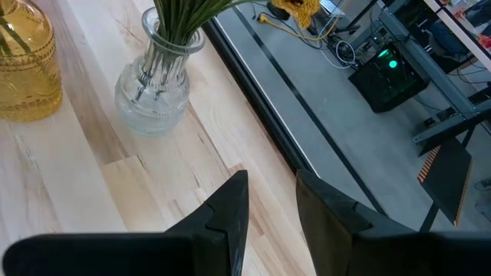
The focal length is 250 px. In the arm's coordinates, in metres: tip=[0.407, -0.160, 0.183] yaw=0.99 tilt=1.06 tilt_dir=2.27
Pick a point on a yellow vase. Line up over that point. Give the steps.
Yellow vase: pixel (31, 95)
Where the gripper would land: (172, 256)
Gap right in the picture ≈ -0.155 m
Gap up in the picture ≈ 0.107 m
Picture right, in the arm's axes = (cos(yaw), sin(yaw)) = (cos(0.99), sin(0.99)) = (0.549, 0.836)
Picture up, in the arm's axes = (-sin(yaw), cos(yaw)) = (-0.836, 0.549)
Move = gap right × picture right + gap up × picture up = -0.155 × (0.549, 0.836) + 0.107 × (-0.836, 0.549) = (-0.175, -0.071) m
New position = tip + move = (0.407, -0.160) + (-0.175, -0.071) = (0.232, -0.231) m
Length of the move = √((-0.175)² + (-0.071)²) = 0.189 m
Lined up before moving (within 0.02 m)? 0.189 ≥ 0.02, so no
